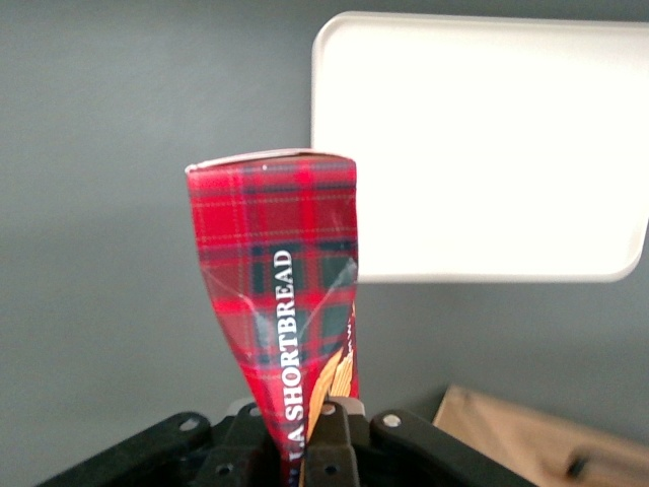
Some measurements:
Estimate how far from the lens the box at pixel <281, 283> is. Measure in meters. 0.096 meters.
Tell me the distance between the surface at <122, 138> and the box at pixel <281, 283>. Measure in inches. 15.0 inches.
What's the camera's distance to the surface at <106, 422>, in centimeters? 47.9 centimeters.
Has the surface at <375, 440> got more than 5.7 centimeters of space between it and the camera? Yes.
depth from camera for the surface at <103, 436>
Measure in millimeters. 484 millimeters.
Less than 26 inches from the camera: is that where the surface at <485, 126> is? Yes.
